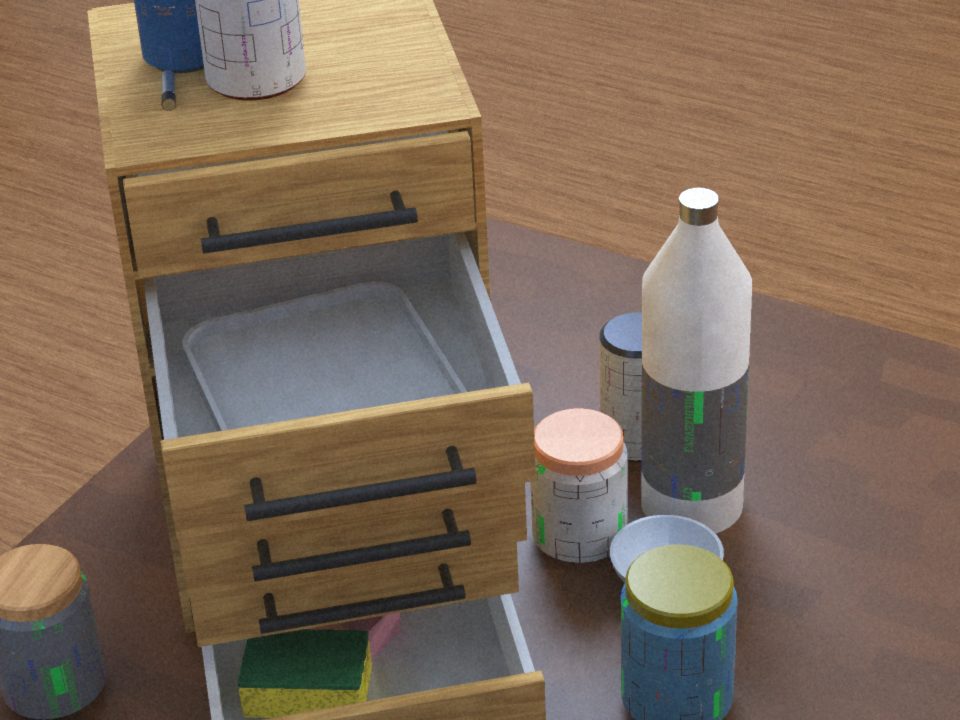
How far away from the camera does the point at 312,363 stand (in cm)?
152.9

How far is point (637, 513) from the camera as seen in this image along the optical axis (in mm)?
1796

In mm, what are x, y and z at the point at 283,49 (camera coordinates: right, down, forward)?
(-141, -223, 1492)

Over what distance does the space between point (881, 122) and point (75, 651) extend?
264.5 cm

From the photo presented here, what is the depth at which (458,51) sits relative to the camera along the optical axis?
422.3cm

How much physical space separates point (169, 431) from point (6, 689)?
1.174 ft

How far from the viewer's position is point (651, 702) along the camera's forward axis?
1566mm

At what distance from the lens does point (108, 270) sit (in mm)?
3623

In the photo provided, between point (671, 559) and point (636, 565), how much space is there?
0.027 meters

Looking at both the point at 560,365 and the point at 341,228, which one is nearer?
the point at 341,228

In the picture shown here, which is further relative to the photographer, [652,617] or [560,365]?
[560,365]

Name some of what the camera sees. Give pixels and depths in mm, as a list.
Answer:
- bottle (695, 370): 1664 mm
- jar (678, 635): 1519 mm

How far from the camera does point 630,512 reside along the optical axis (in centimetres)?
179.7

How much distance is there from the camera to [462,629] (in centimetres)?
167.4

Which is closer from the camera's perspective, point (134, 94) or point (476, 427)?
point (476, 427)

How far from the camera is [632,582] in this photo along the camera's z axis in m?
1.540

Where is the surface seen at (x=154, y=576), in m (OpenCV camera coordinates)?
(-0.275, 0.183, 1.757)

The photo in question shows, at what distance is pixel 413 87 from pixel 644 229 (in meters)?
2.166
